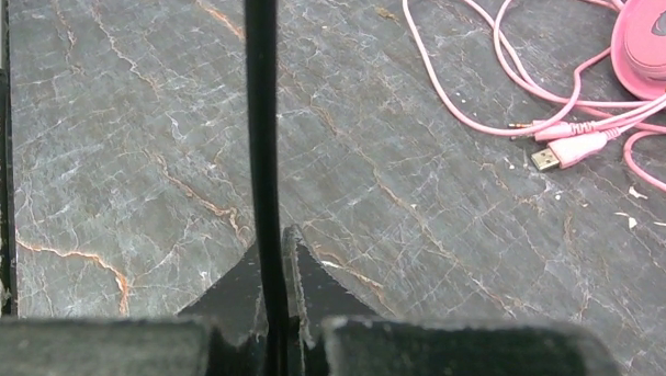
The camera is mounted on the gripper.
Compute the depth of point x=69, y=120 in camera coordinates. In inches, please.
Maybe 11.1 inches.
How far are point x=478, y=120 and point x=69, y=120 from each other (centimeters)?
I'd say 26.8 centimeters.
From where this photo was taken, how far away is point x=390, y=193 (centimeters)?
It's roughly 28.2 centimeters from the lens.
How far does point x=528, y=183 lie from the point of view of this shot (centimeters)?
It's about 30.2 centimeters away.
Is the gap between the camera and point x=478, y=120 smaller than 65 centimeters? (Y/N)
Y.
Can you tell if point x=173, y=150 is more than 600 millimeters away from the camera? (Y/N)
N.
